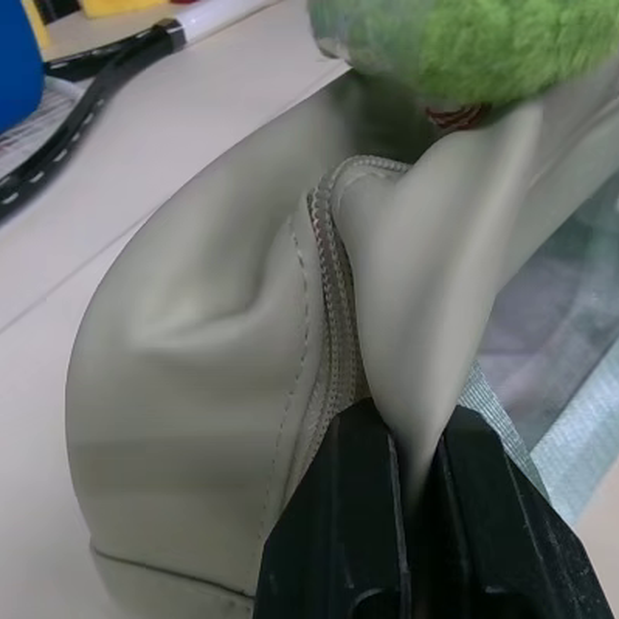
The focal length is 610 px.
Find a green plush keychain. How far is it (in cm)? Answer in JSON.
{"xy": [456, 50], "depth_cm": 8.5}
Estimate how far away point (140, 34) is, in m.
0.550
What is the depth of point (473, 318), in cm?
8.3
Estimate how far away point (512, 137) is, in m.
0.092
